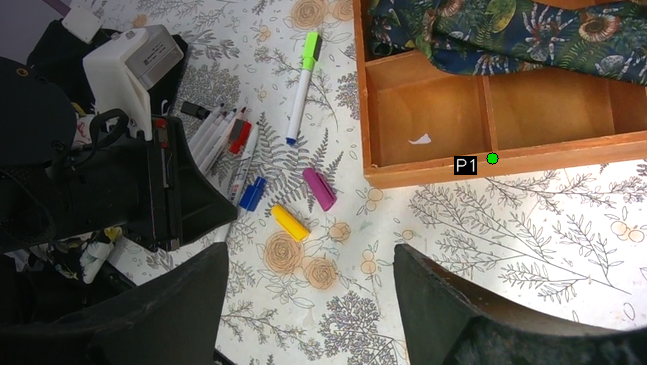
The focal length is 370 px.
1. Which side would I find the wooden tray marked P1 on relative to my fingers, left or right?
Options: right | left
right
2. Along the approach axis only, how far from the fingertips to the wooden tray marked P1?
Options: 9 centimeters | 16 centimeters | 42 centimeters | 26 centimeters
9 centimeters
